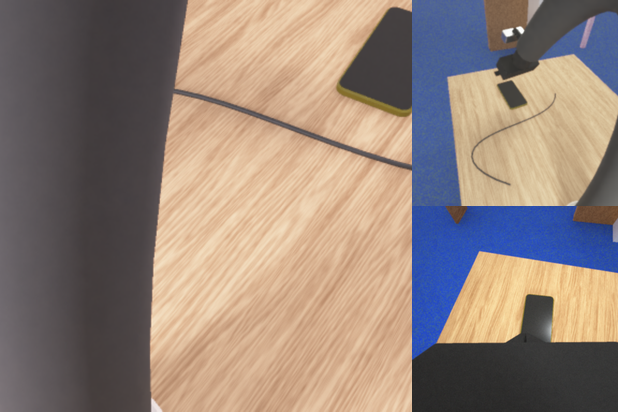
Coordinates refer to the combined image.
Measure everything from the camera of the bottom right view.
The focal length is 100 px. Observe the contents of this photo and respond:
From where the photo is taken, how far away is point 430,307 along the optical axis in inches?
43.83

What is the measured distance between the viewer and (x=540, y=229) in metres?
1.246

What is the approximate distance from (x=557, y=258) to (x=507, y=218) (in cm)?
92.5

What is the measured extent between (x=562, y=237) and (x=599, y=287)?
1289 mm

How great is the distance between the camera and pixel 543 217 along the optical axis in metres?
1.304

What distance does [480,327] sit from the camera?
0.824ft

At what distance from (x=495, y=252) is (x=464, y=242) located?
0.443m

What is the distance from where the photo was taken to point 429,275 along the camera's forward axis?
49.01 inches

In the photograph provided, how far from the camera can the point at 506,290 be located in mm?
271

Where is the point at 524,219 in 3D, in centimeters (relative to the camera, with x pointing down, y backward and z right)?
(-120.0, -133.5, 13.2)

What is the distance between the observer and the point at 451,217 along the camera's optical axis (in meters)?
1.521

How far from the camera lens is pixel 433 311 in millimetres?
1093

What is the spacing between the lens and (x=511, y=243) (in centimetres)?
123.6

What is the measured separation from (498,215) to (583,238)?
1.184m

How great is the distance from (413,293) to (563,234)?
1.850 m

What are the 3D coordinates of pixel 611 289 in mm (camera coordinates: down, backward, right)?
(-49, -233, 245)

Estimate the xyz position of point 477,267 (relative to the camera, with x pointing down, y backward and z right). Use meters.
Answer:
(-0.123, -0.307, -0.108)
